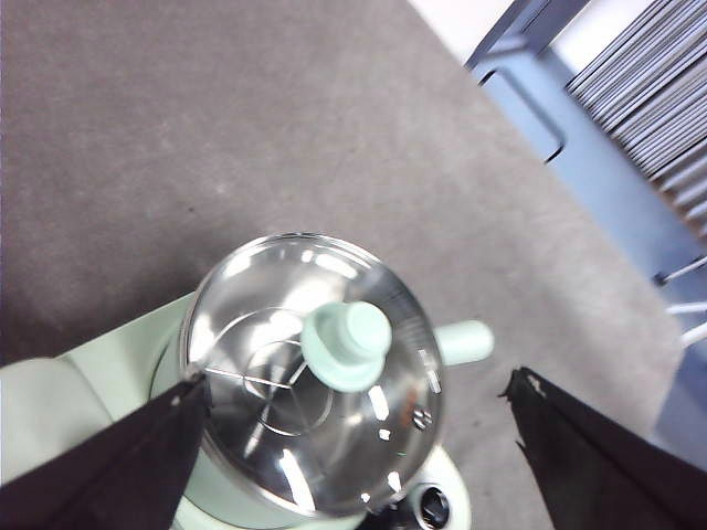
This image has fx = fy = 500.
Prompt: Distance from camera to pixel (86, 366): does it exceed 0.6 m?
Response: no

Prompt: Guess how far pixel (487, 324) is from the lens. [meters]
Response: That's 0.575 m.

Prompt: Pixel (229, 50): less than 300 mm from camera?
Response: no

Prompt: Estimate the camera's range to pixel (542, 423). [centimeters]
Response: 10.2 cm or so.

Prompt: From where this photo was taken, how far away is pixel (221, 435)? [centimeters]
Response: The camera is 23.6 cm from pixel (221, 435).

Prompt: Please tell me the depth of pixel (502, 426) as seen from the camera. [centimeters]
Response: Somewhere near 51.3 cm.

